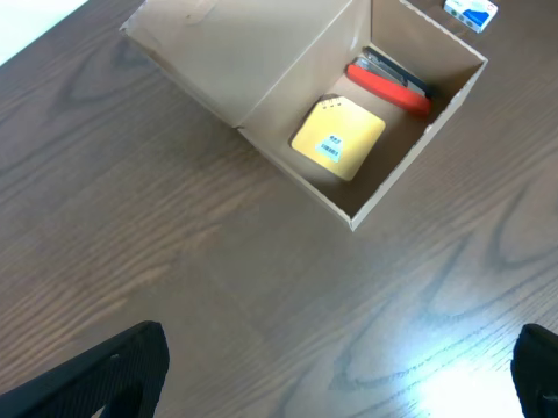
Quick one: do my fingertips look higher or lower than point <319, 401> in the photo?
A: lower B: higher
B
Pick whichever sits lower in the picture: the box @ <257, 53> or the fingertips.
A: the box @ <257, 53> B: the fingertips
B
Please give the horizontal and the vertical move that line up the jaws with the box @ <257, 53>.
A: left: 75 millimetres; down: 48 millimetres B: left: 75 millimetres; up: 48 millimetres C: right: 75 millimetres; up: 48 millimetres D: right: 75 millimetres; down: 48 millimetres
B
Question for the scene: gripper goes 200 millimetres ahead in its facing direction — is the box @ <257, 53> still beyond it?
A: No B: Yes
B
